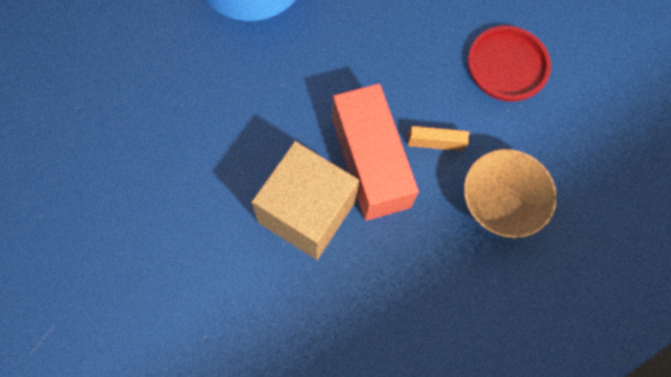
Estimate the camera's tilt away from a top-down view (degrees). 18°
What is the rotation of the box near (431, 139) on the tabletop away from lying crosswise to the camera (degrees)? 5°
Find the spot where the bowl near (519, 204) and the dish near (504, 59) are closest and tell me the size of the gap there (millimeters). 74 millimetres
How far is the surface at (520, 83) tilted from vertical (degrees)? 90°
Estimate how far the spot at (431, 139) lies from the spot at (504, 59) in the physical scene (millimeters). 129 millimetres
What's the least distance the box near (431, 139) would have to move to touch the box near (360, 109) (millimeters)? 18 millimetres
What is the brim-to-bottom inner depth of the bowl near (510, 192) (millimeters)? 38 millimetres
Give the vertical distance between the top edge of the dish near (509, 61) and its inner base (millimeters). 9 millimetres
